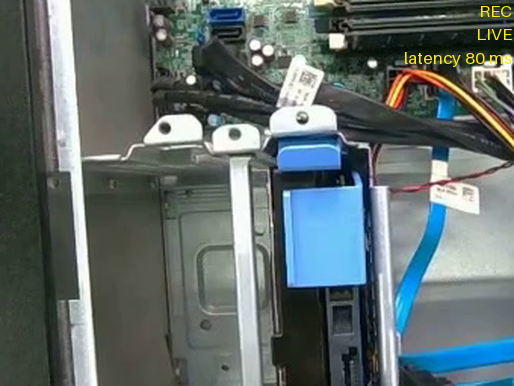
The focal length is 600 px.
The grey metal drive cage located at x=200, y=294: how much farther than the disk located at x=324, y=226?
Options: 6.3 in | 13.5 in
6.3 in
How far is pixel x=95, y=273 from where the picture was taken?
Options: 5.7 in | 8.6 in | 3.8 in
8.6 in
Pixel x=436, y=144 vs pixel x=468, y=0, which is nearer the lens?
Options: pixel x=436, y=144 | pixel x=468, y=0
pixel x=436, y=144
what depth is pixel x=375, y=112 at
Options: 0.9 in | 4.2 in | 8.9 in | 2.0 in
8.9 in
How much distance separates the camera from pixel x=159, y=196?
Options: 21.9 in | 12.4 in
12.4 in
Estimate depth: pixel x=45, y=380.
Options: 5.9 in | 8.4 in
5.9 in
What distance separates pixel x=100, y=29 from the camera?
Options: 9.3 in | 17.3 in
9.3 in
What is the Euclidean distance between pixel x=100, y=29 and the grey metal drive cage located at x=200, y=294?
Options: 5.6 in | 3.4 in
5.6 in
